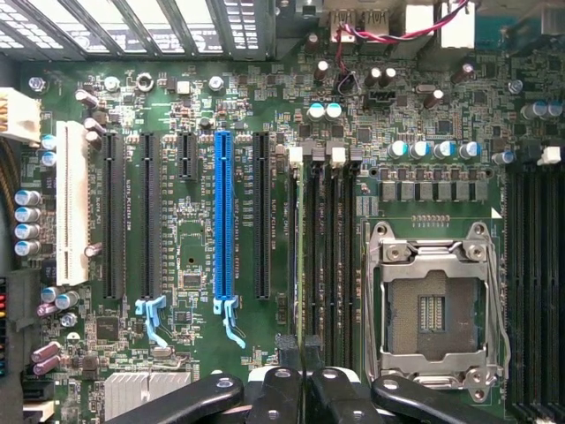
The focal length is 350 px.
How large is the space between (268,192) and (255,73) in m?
0.07

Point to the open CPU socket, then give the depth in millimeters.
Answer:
(433, 304), 195 millimeters

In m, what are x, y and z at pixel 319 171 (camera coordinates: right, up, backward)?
(0.020, 0.024, -0.188)

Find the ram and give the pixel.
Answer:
[301, 264]

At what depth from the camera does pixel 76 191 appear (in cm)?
18.5

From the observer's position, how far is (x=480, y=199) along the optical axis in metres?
0.19

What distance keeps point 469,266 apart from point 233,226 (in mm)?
133

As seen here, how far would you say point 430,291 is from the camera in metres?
0.20

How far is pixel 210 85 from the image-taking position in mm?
194

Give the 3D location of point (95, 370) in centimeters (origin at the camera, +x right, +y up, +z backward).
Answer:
(-10.5, -8.7, -19.4)

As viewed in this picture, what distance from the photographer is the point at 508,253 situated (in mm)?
198

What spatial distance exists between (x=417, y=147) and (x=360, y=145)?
3.1 cm

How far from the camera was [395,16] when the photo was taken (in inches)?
7.09

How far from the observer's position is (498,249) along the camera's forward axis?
19.9 centimetres

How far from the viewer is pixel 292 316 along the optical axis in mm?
196

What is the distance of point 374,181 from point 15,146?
0.20m
